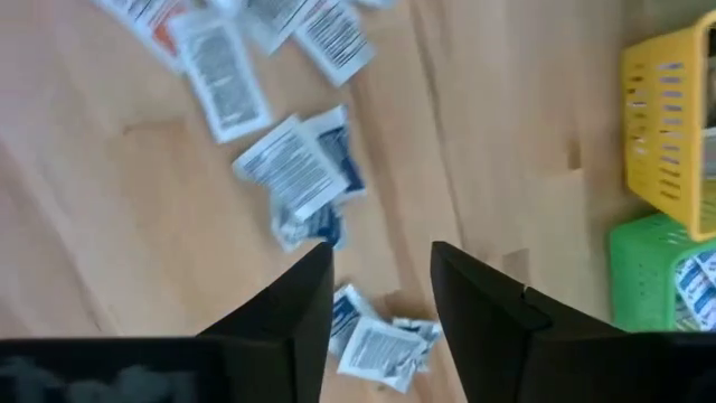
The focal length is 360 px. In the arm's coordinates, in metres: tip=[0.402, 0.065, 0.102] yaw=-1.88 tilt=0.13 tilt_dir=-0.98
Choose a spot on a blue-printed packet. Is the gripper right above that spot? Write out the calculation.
Blue-printed packet: pixel (327, 127)
Spot straight below the gripper: (359, 186)
Offset right in the image: about -0.018 m
Offset up in the image: about 0.034 m
Image right, in the arm's axes = (cos(yaw), sin(yaw)) = (cos(-1.88), sin(-1.88)) = (-0.304, -0.953)
Image up, in the arm's axes = (-sin(yaw), cos(yaw)) = (0.953, -0.304)
Move = offset right * image right + offset up * image up = -0.018 * (-0.304, -0.953) + 0.034 * (0.953, -0.304) = (0.038, 0.007) m
New position = tip + move = (0.402, 0.065) + (0.038, 0.007) = (0.440, 0.072) m
Distance to move = sqrt(0.038^2 + 0.007^2) = 0.039 m
Lined up (within 0.02 m)? 0.039 >= 0.02, so no
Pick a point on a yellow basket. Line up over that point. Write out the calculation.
Yellow basket: pixel (665, 63)
Spot straight below the gripper: (359, 186)
Offset right in the image: about 0.150 m
Offset up in the image: about 0.068 m
Image right, in the arm's axes = (cos(yaw), sin(yaw)) = (cos(-1.88), sin(-1.88)) = (-0.304, -0.953)
Image up, in the arm's axes = (-sin(yaw), cos(yaw)) = (0.953, -0.304)
Move = offset right * image right + offset up * image up = 0.150 * (-0.304, -0.953) + 0.068 * (0.953, -0.304) = (0.019, -0.164) m
New position = tip + move = (0.402, 0.065) + (0.019, -0.164) = (0.421, -0.099) m
Distance to move = sqrt(0.019^2 + (-0.164)^2) = 0.165 m
Lined up before moving (within 0.02 m)? 0.165 >= 0.02, so no
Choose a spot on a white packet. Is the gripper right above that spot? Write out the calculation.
White packet: pixel (213, 52)
Spot straight below the gripper: (359, 186)
Offset right in the image: about -0.075 m
Offset up in the image: about 0.071 m
Image right, in the arm's axes = (cos(yaw), sin(yaw)) = (cos(-1.88), sin(-1.88)) = (-0.304, -0.953)
Image up, in the arm's axes = (-sin(yaw), cos(yaw)) = (0.953, -0.304)
Move = offset right * image right + offset up * image up = -0.075 * (-0.304, -0.953) + 0.071 * (0.953, -0.304) = (0.090, 0.050) m
New position = tip + move = (0.402, 0.065) + (0.090, 0.050) = (0.492, 0.115) m
Distance to move = sqrt(0.090^2 + 0.050^2) = 0.103 m
Lined up (within 0.02 m)? 0.103 >= 0.02, so no
